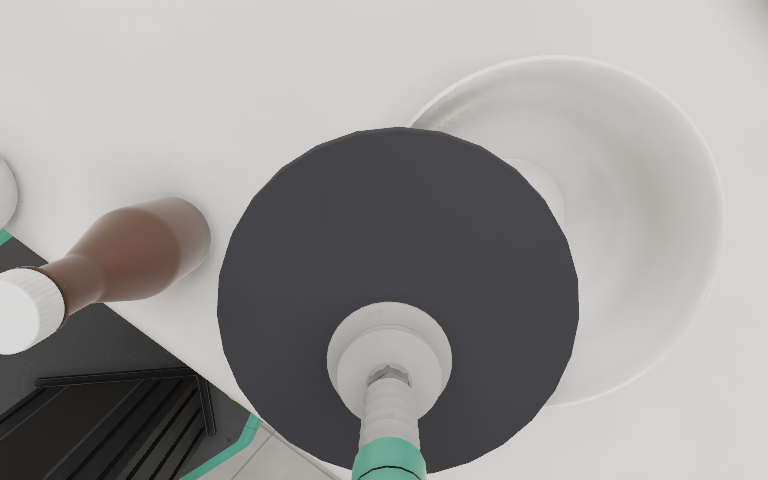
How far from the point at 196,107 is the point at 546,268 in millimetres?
239

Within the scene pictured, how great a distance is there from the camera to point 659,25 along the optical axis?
320 mm

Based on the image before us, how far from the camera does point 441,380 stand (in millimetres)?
172

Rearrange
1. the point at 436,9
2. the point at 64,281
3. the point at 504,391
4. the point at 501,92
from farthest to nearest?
the point at 436,9 > the point at 501,92 > the point at 504,391 > the point at 64,281

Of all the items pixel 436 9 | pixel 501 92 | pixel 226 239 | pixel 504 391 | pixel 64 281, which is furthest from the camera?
pixel 226 239

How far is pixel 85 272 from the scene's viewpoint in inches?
9.11

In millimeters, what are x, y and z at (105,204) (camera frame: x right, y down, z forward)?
(-187, -24, 346)

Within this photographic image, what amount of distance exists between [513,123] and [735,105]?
148 mm

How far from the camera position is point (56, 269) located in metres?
0.219

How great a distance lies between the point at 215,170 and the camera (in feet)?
1.118

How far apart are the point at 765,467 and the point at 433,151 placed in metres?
0.366

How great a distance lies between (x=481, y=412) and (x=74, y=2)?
0.340m

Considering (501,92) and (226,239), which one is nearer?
(501,92)

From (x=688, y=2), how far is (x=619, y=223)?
142 millimetres

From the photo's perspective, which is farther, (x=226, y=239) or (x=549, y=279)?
(x=226, y=239)

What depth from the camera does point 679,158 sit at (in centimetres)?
26.3

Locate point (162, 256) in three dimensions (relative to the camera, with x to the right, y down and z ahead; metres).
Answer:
(-0.120, 0.009, 0.280)

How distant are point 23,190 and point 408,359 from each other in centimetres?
31.3

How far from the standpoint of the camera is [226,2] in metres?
0.320

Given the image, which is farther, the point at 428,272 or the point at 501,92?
the point at 501,92

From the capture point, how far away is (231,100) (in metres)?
0.332

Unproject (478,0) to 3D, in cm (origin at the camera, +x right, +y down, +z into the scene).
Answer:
(5.8, -14.7, 31.8)

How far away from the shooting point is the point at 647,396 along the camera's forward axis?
37.1 cm
